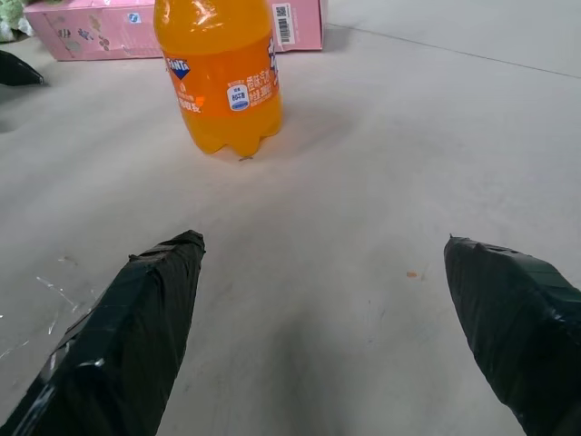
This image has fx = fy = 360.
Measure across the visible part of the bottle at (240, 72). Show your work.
Actual size ≈ 5.9 cm
Edges: (173, 82), (277, 68)
Size in pixels = √((277 − 173)² + (82 − 68)²) = 105 px
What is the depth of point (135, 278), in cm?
7.0
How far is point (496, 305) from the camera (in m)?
0.076
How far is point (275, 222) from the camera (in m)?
0.176
